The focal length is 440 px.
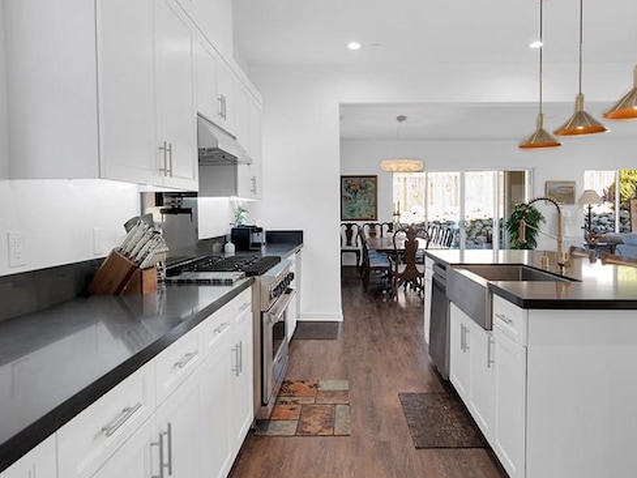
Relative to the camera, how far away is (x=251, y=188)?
3.85 meters

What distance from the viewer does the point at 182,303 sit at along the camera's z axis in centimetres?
170

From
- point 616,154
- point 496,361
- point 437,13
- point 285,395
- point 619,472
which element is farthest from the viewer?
point 616,154

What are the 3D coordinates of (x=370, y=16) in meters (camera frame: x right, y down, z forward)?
(0.44, -1.89, 3.69)

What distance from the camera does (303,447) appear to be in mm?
2399

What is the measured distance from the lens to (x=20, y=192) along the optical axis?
153cm

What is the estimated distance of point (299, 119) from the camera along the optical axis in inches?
193

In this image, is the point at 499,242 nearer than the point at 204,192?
No

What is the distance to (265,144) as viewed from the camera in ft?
16.2

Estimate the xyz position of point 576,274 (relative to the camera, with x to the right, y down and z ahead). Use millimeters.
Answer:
(1404, 194, 2339)

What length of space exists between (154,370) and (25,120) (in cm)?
90

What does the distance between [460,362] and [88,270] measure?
81.9 inches

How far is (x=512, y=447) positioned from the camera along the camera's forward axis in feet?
6.06

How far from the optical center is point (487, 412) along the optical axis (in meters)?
2.17

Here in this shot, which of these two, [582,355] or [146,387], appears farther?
[582,355]

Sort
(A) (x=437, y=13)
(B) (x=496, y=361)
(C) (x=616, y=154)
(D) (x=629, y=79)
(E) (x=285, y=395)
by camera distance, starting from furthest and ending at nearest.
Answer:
(C) (x=616, y=154) > (D) (x=629, y=79) > (A) (x=437, y=13) > (E) (x=285, y=395) > (B) (x=496, y=361)

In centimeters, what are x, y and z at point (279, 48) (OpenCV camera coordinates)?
(-38, -191, 444)

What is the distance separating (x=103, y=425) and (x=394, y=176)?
338 inches

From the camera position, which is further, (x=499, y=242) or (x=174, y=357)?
(x=499, y=242)

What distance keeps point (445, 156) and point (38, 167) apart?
8.42 metres

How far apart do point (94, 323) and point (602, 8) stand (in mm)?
4265

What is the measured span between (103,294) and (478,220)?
27.8 feet

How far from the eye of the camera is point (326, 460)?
89.5 inches
